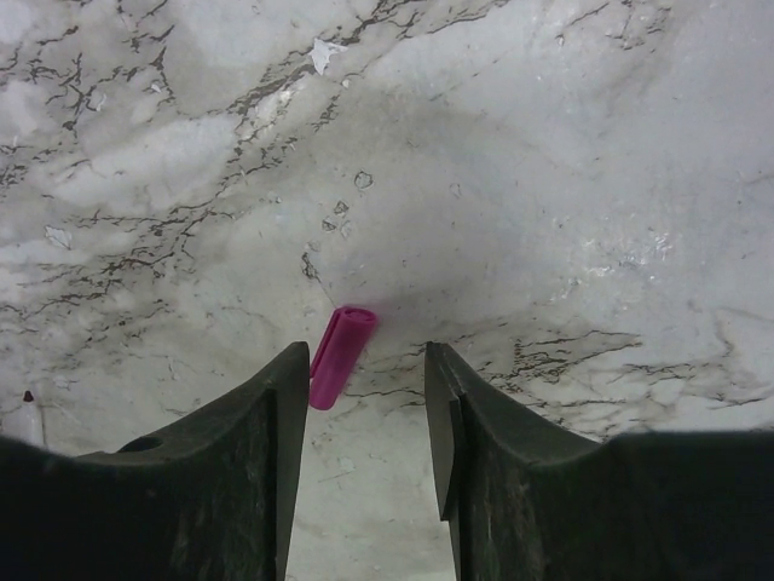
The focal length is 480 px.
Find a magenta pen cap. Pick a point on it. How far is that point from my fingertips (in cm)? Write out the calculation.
Where the fingertips would meet: at (367, 351), depth ≈ 14.9 cm
Magenta pen cap: at (339, 352), depth ≈ 16.4 cm
Ahead = object depth − fingertip depth = 16.4 − 14.9 = 1.5 cm
Right of the fingertips ≈ -1.0 cm
Down from the fingertips ≈ 0.2 cm
Total distance = √(ahead² + right² + down²) = √(1.5² + (-1.0)² + 0.2²) = 1.8 cm
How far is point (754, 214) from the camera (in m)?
0.131
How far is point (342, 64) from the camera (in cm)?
13.7
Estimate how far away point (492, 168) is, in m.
0.140
